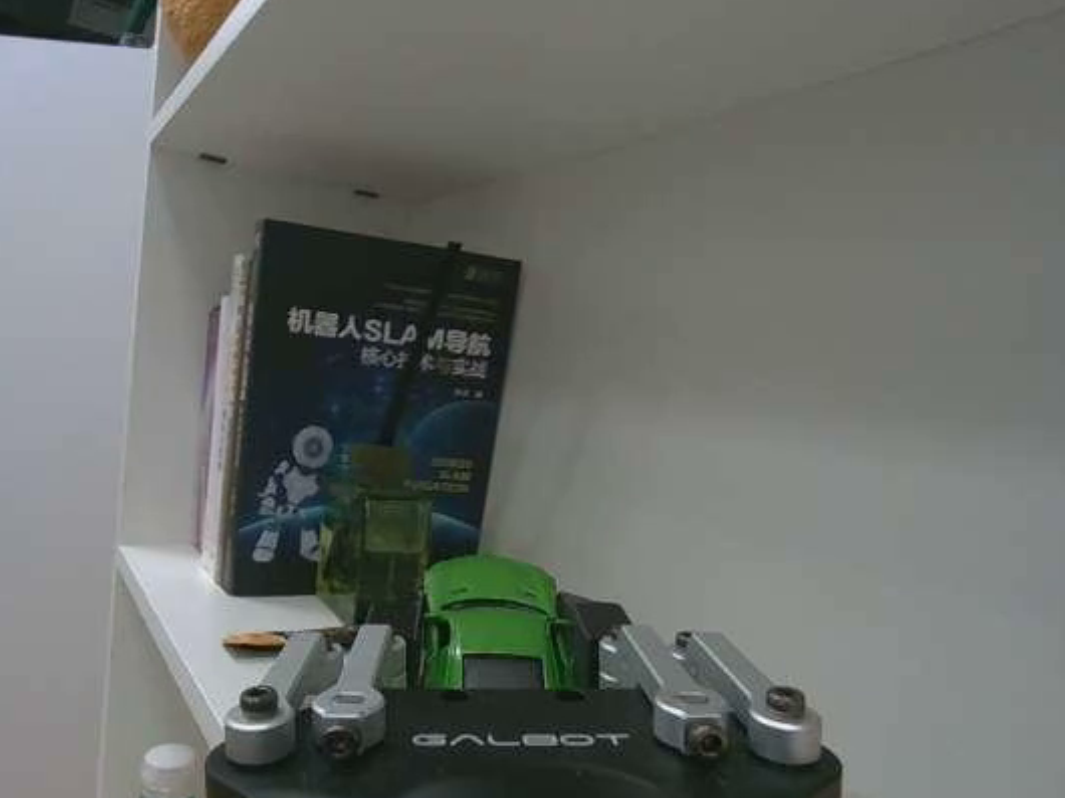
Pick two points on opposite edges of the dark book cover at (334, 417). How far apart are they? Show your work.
Real size ~ 19.4 cm
Opposite edges: (244, 405), (493, 439)
Apparent size = sqrt((493 - 244)**2 + (439 - 405)**2) = 251 px
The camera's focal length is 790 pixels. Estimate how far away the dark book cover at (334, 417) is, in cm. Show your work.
Distance = focal length * real size / apparent size = 790 * 19.4 / 251 = 61.1 cm
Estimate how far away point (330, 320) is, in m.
0.571
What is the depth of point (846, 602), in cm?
34.5
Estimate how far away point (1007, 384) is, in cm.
28.8
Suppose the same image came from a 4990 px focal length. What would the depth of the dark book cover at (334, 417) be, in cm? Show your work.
Distance = focal length * real size / apparent size = 4990 * 19.4 / 251 = 385.7 cm
